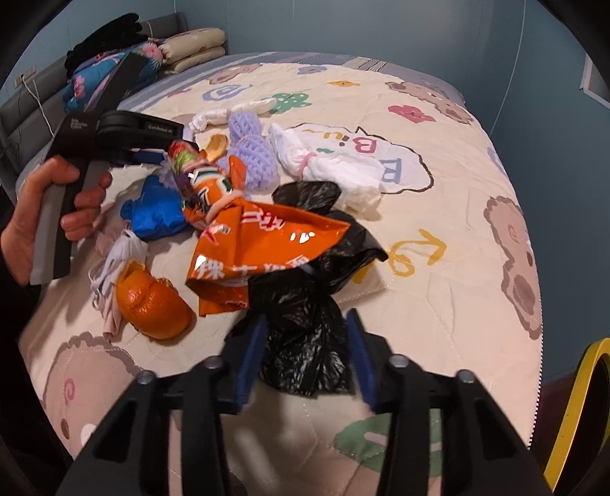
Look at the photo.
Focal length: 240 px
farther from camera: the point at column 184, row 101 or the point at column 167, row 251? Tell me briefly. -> Looks like the point at column 184, row 101.
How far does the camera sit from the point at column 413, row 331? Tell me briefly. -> Looks like 13.0 cm.
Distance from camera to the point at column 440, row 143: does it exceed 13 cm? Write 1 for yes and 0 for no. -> 1
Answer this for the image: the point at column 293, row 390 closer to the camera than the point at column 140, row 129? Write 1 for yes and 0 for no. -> 1
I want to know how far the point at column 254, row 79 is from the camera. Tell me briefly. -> About 45.5 cm.
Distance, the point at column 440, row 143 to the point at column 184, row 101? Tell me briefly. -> Around 55.1 cm.
